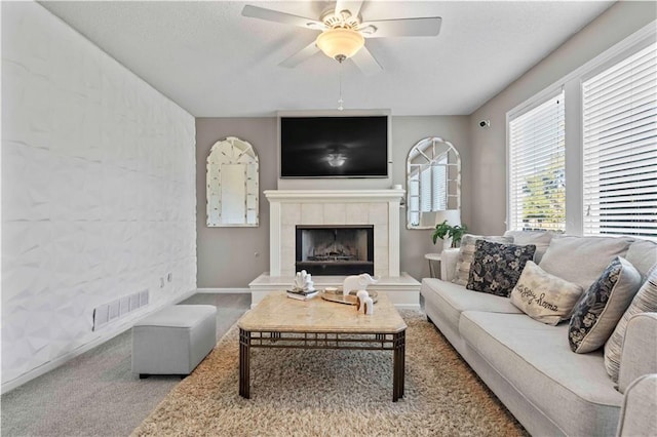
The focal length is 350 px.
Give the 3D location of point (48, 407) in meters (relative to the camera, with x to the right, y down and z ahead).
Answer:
(-1.60, 1.08, 1.98)

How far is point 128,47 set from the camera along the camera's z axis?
2.95 metres

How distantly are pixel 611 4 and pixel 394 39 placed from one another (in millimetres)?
1454

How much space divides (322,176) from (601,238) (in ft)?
10.6

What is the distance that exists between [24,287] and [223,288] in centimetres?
286

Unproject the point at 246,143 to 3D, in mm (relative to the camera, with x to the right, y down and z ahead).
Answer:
(-1177, -1088, 5004)

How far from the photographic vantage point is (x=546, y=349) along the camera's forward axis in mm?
1639

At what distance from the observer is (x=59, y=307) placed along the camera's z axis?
2.52 m

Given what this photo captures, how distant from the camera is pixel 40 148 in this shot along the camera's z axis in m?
2.39

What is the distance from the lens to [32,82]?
2.33 metres

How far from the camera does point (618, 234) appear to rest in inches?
93.0

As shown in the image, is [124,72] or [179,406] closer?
[179,406]

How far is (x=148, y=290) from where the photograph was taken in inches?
147

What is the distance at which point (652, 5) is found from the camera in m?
2.10

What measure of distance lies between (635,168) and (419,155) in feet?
9.55

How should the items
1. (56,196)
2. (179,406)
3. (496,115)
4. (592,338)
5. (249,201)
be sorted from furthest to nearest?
(249,201) > (496,115) > (56,196) > (179,406) > (592,338)

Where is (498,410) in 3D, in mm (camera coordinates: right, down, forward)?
(939, 1064, 1919)

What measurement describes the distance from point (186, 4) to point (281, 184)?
8.73 feet

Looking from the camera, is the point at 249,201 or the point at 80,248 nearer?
the point at 80,248

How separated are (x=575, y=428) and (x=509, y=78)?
3.39m

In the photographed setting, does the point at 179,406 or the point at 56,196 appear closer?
the point at 179,406

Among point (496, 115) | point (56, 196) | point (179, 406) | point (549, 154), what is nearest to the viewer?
point (179, 406)

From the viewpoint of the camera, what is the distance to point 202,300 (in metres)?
4.58
